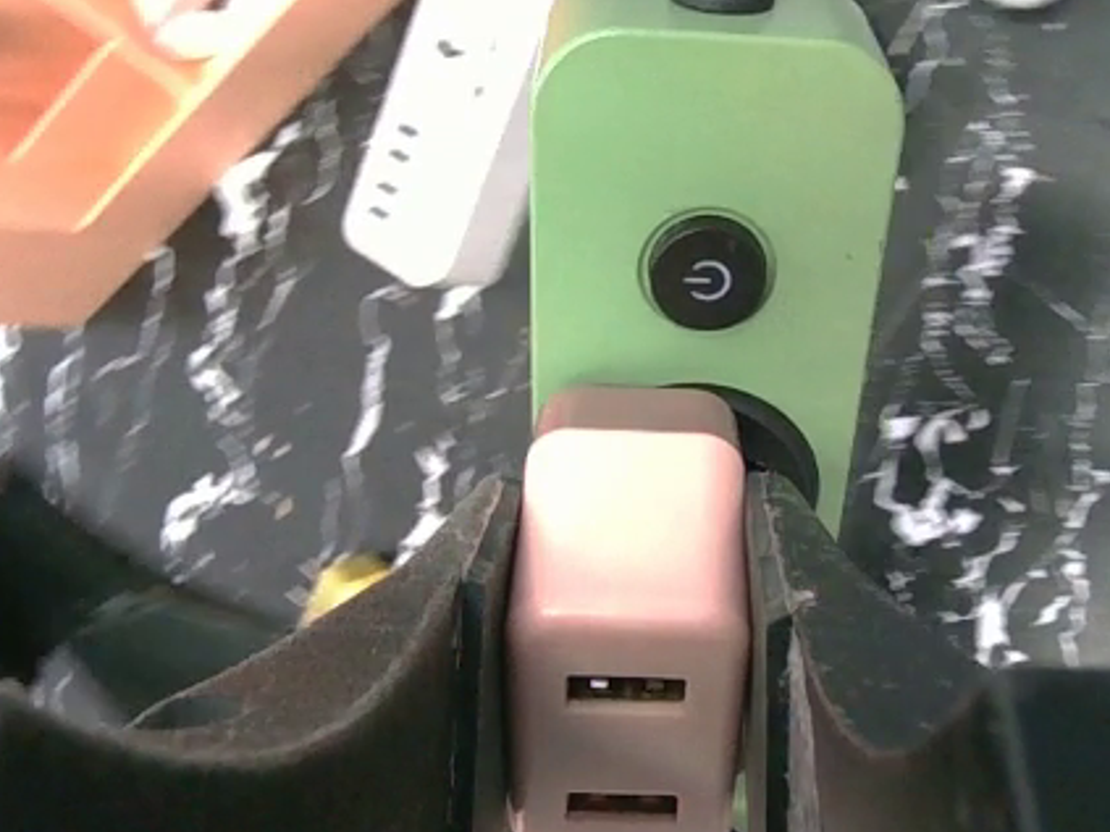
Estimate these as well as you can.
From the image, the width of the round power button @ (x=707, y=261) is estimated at 1.5 cm.
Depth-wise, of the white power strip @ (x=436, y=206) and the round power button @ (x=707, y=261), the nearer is the round power button.
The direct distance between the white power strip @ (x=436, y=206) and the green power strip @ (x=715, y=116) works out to 27.6 cm.
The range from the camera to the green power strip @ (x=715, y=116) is 13.4 cm.
